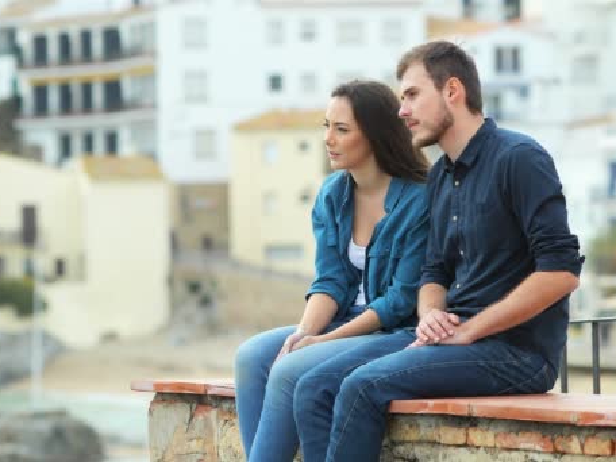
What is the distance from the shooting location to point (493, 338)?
905 cm

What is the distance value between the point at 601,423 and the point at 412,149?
189 centimetres

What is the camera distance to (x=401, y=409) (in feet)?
29.5

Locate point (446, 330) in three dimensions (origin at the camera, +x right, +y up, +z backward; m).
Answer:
(0.41, -0.29, -9.09)

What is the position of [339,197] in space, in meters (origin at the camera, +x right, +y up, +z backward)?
(0.10, 0.11, -9.96)

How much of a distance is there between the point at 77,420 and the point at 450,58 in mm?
54238

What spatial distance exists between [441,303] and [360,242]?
0.62 meters

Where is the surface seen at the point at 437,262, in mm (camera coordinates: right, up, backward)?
(398, -98, -9433)

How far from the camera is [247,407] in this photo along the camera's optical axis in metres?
9.71

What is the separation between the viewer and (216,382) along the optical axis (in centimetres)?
1056

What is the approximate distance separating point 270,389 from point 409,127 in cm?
91

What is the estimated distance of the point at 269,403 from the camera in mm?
9300

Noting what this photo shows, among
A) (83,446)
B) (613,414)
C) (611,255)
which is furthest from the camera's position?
(611,255)

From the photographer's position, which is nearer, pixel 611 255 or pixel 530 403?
pixel 530 403

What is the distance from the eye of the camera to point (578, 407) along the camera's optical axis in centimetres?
849

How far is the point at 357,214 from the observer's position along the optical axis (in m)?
9.98

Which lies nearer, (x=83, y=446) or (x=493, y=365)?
(x=493, y=365)

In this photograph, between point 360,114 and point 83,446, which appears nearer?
point 360,114

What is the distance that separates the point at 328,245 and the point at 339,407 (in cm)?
113

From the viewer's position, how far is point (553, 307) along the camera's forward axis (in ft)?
29.7

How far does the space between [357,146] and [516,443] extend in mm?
1560

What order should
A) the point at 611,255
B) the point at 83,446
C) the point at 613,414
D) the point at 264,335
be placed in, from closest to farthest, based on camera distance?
the point at 613,414
the point at 264,335
the point at 83,446
the point at 611,255

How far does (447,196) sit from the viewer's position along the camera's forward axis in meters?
9.28
